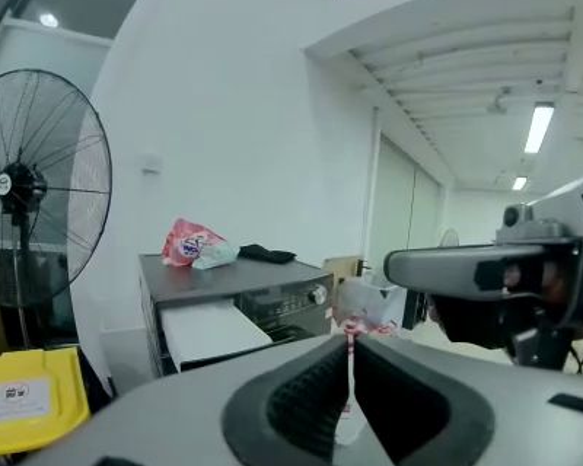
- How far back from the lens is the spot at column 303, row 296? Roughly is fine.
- 0.7m
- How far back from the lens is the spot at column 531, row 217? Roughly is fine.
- 0.1m
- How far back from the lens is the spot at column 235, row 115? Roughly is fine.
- 1.3m
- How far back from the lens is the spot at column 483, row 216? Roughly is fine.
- 3.9m
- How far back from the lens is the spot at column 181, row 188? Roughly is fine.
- 1.2m
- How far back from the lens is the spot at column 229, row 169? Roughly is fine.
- 1.4m
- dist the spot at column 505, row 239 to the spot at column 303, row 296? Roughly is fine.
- 0.7m
